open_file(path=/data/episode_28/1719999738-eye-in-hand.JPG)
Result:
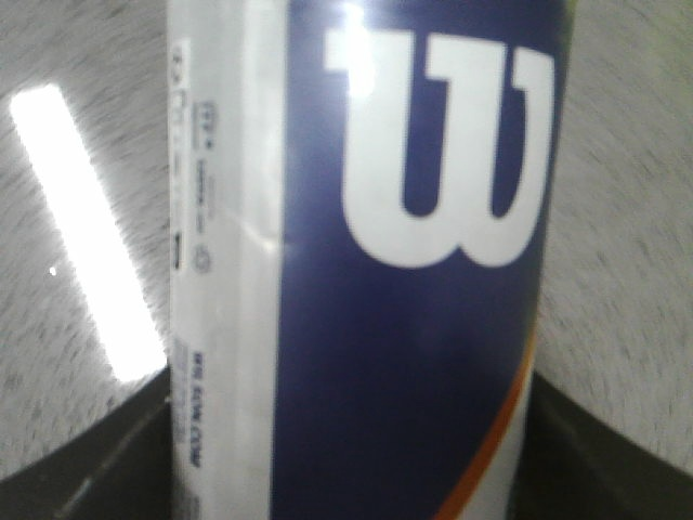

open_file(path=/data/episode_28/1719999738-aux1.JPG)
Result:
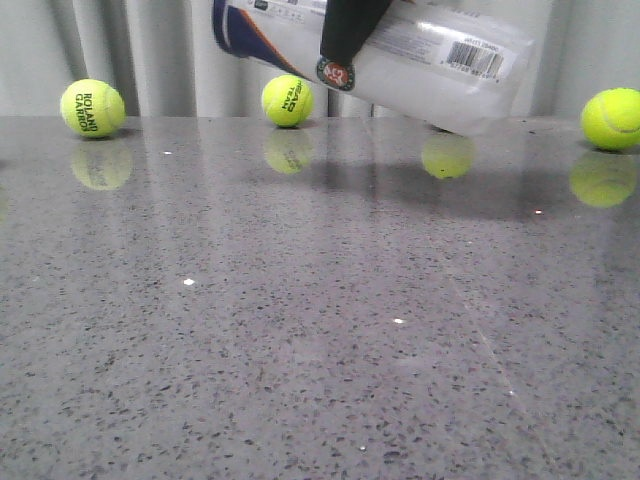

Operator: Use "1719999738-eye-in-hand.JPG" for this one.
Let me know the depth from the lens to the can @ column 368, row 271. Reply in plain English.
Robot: 66 millimeters.
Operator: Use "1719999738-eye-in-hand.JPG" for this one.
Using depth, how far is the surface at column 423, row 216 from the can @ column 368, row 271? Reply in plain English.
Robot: Looks like 10 millimeters.
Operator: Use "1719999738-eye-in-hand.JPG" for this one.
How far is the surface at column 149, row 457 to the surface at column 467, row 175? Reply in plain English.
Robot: That's roughly 59 millimeters.
